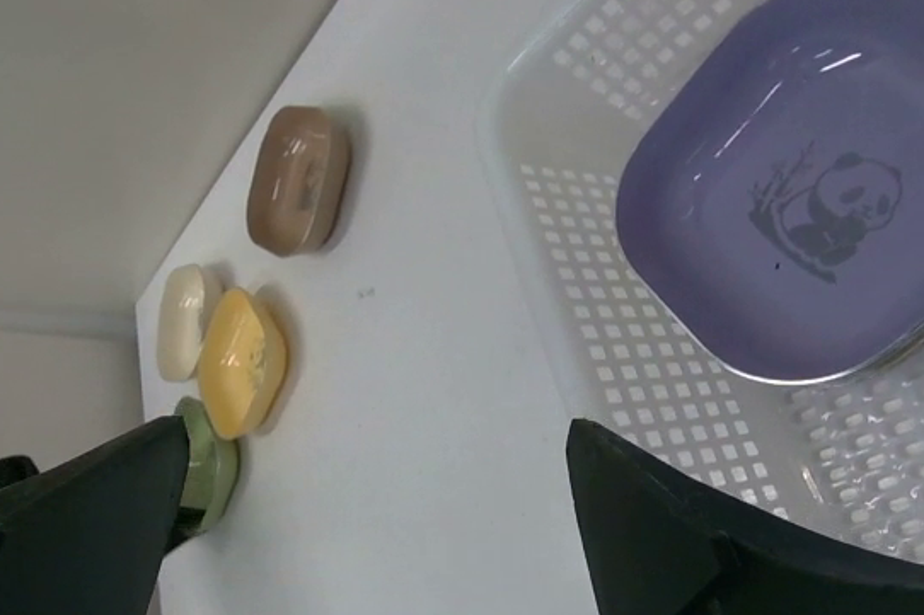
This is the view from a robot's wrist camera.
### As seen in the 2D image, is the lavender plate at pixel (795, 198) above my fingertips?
yes

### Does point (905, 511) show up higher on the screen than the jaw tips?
no

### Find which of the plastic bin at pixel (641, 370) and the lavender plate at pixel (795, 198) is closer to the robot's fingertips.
plastic bin

